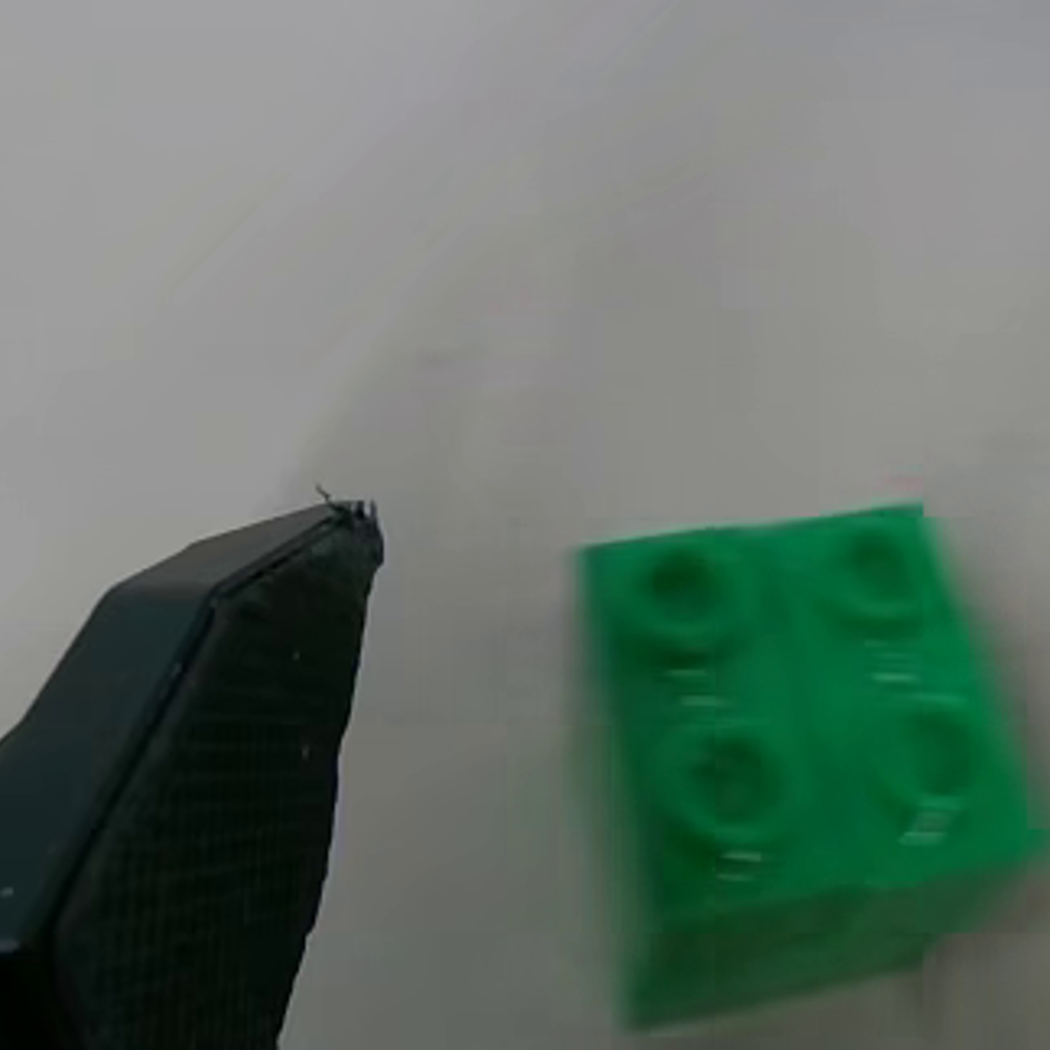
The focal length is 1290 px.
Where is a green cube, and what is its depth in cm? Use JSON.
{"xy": [794, 749], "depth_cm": 10.2}
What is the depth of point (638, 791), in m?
0.099
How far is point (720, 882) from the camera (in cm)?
9.5
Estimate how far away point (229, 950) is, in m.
0.071
